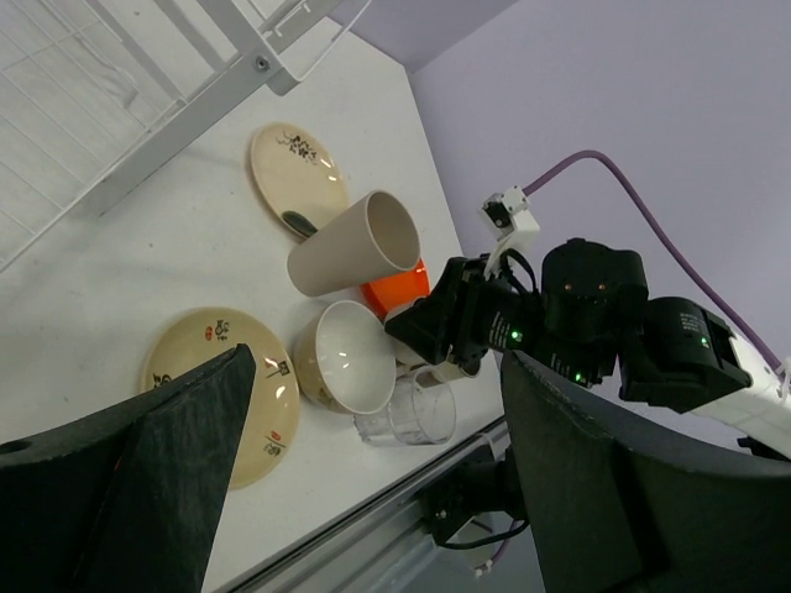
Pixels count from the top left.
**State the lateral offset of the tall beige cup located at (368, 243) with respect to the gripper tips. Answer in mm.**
Left 21 millimetres.

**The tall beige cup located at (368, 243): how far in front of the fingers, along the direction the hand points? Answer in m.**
0.253 metres.

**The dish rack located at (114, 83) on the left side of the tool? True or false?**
True.

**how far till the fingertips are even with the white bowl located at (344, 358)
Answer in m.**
0.213 metres.

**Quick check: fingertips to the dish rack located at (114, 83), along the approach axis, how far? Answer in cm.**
33.5 centimetres.

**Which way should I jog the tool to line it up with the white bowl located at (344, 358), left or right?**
Left.

